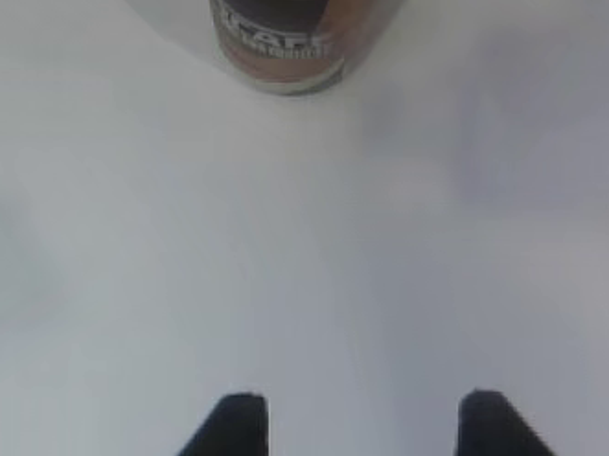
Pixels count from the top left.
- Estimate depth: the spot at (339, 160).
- 341 mm
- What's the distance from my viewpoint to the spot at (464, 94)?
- 347 mm
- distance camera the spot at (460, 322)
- 332 mm
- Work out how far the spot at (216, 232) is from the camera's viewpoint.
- 336 mm
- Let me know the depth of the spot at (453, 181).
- 341 mm
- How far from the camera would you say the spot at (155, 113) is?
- 343 mm
